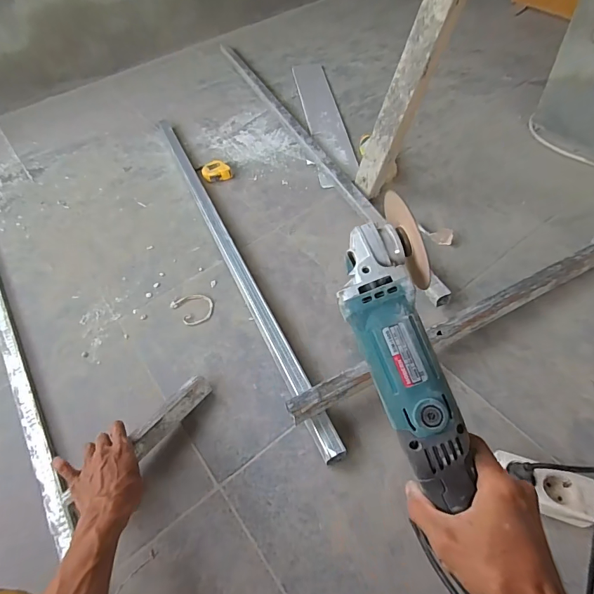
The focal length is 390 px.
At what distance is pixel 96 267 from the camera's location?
0.910 meters

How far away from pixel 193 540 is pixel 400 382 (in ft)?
1.341

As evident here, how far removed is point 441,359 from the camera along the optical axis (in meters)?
0.683

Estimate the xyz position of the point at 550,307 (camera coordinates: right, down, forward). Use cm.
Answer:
(47.0, 1.9, 72.7)

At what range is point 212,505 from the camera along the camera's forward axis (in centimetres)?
56.9

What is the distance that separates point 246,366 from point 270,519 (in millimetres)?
248

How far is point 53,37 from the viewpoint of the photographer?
1.388m

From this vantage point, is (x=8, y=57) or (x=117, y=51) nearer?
(x=8, y=57)

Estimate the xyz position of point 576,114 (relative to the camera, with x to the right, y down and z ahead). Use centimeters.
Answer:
(71.3, -46.6, 100.5)

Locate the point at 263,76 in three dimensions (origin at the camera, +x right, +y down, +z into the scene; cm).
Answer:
(-12.3, -81.6, 145.2)

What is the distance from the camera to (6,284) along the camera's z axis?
88.2cm

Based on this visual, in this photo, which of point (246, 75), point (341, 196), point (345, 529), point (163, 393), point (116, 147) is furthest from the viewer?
point (246, 75)

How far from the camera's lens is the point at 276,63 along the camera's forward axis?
1.523 metres

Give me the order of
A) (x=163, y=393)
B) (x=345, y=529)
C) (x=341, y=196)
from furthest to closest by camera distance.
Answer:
1. (x=341, y=196)
2. (x=163, y=393)
3. (x=345, y=529)

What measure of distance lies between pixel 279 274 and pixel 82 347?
41.4 centimetres

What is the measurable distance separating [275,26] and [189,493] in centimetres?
194.4

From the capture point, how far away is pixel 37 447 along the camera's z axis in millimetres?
632

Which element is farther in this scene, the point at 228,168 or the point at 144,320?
the point at 228,168

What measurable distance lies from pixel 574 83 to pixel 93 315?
1.257 meters

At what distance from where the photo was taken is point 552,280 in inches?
28.60

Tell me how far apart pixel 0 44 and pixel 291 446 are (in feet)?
5.288

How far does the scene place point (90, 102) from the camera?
144.0 centimetres

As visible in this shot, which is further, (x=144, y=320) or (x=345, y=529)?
(x=144, y=320)
